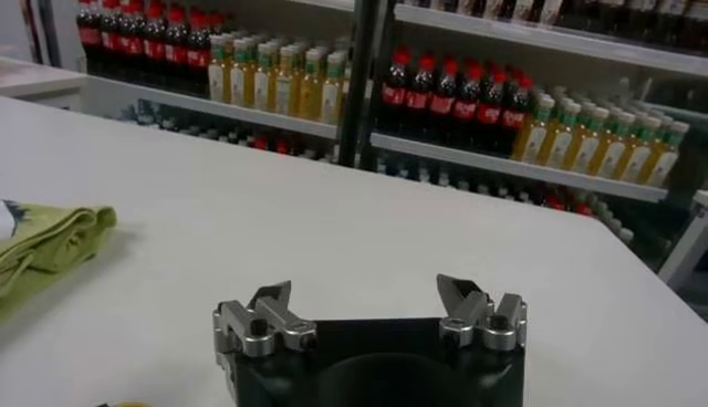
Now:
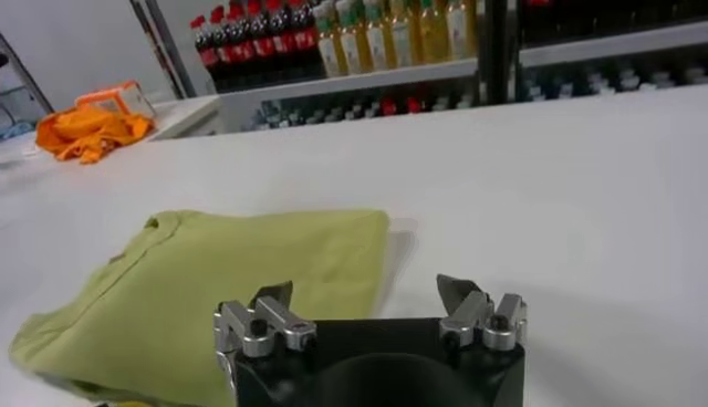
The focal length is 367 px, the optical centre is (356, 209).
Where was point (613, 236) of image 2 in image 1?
[365, 251]
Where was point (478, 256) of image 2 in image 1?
[268, 246]
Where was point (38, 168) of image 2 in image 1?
out of view
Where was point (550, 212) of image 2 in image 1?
[333, 229]
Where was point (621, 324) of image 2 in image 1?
[338, 301]
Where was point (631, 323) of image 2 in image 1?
[344, 302]
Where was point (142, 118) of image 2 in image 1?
out of view
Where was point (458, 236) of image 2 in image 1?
[260, 230]
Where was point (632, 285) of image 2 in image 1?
[358, 281]
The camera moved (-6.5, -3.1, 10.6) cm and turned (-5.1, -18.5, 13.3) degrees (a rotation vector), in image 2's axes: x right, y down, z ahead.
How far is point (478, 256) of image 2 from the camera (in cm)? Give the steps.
Match in image 1: (268, 246)
Lens distortion: small
Corrected for the turn = (268, 246) rotated by (5.1, 18.5, -13.3) degrees = (394, 218)
Shift in x = 394 - 478 = -84 px
Pixels from centre = 394 - 356 = 38 px
Depth = (focal length · move right - pixels from centre · move ahead) / shift = (367 · (-6.5) - 38 · 10.6) / (-84) = (-2385.5 - 402.8) / (-84) = -2788.3 / (-84) = 33.2 cm
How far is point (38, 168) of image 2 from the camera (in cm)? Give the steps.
Match in image 1: out of view, so can't triangulate
Depth by eye ≈ 83.4 cm
